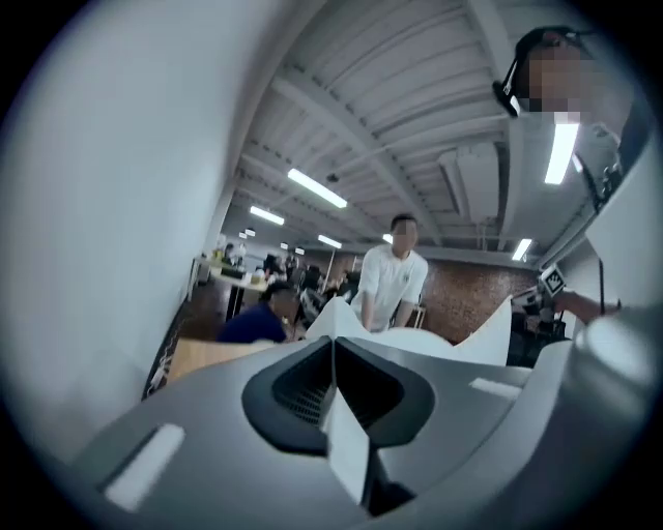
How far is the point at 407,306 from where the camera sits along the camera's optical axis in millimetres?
1013

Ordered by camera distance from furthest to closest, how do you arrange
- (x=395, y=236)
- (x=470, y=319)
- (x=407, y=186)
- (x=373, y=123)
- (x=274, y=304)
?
(x=470, y=319)
(x=407, y=186)
(x=373, y=123)
(x=274, y=304)
(x=395, y=236)

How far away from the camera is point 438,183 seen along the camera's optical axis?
2.201 meters

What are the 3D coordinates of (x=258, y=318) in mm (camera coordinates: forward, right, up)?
(1080, -534, -423)

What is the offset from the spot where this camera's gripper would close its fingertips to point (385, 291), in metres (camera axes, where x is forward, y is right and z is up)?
(0.900, 0.373, -0.144)

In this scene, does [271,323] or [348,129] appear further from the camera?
[348,129]

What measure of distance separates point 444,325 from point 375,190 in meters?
4.201

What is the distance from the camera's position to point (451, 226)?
133.72 inches

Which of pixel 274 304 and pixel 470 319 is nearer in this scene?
pixel 274 304

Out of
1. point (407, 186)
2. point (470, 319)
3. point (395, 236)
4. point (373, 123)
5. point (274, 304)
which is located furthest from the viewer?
point (470, 319)

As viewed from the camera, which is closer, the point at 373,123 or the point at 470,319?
the point at 373,123

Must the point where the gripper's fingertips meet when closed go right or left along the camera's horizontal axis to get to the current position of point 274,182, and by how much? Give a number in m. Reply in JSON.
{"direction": "left", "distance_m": 1.480}

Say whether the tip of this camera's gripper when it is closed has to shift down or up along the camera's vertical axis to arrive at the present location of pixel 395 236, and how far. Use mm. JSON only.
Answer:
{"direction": "up", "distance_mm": 223}

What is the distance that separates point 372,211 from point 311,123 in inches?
110.60

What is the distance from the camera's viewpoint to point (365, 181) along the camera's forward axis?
288.8 centimetres

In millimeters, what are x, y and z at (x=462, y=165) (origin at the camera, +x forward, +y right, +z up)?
(1320, 1560, 1144)

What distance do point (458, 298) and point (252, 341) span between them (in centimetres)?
508.7

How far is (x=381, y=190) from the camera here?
119.65 inches

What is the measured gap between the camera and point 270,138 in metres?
2.148

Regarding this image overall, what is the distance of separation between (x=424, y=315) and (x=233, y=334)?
16.478 feet

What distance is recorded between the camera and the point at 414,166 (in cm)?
204.2

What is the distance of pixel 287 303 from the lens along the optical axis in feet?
4.062

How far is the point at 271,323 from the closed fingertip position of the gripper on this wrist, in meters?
1.164

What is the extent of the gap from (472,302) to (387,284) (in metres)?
4.427

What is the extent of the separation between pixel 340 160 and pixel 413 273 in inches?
94.85

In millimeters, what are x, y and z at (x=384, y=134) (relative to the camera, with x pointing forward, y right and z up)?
(1652, 730, 1695)

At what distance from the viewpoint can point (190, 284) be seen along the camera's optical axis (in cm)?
209.8
